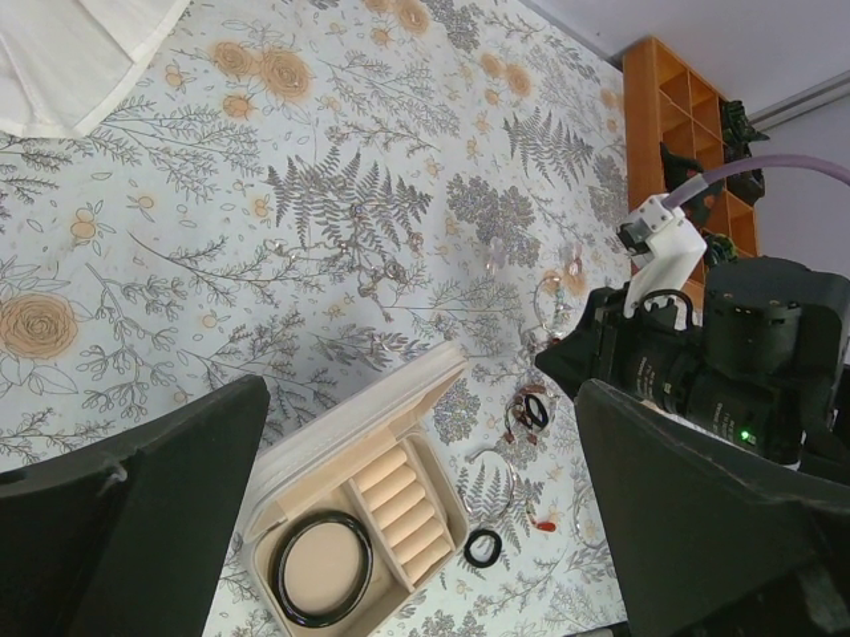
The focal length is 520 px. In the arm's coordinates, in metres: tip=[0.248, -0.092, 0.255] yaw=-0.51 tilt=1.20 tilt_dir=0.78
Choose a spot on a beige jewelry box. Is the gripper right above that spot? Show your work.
Beige jewelry box: pixel (308, 474)
Where the gripper would land: (211, 423)
Error right in the picture ≈ 0.021 m
Error up in the picture ≈ -0.029 m
Picture right, in the arm's axes = (cos(yaw), sin(yaw)) = (cos(-0.51), sin(-0.51)) = (0.873, -0.488)
Picture up, in the arm's axes = (-sin(yaw), cos(yaw)) = (0.488, 0.873)
Move = error right × picture right + error up × picture up = 0.021 × (0.873, -0.488) + (-0.029) × (0.488, 0.873) = (0.004, -0.036) m
Target = tip + move = (0.248, -0.092) + (0.004, -0.036) = (0.252, -0.128) m
Distance to move = √(0.004² + (-0.036)²) = 0.036 m
Lined up (within 0.02 m)? 0.036 ≥ 0.02, so no
